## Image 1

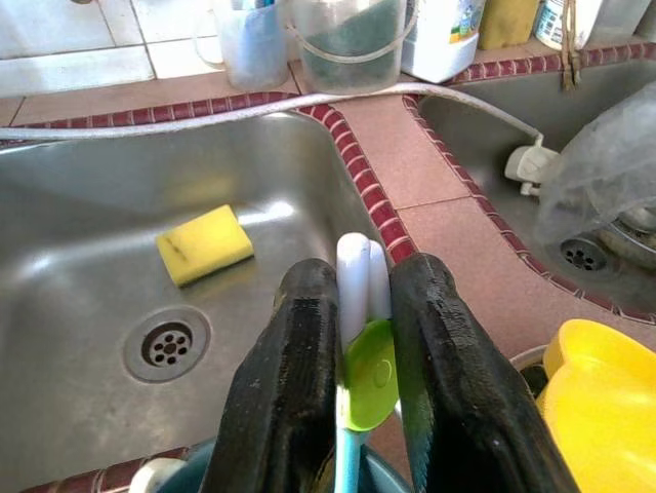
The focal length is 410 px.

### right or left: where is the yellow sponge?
left

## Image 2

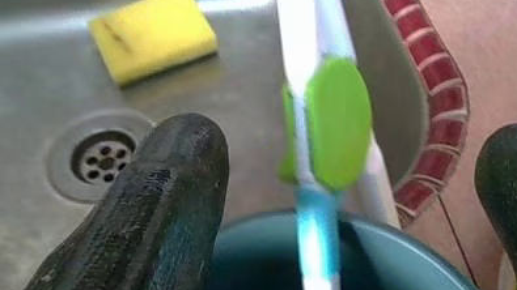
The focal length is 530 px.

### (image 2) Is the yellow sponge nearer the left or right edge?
left

